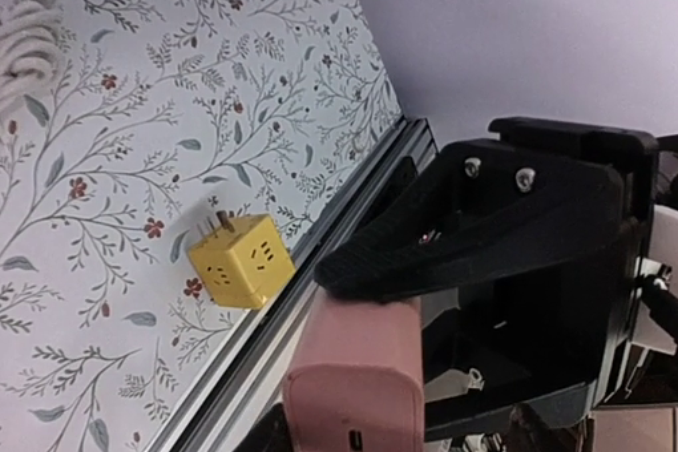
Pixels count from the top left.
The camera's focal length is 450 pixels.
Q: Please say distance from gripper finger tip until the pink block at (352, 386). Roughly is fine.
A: 24 mm.
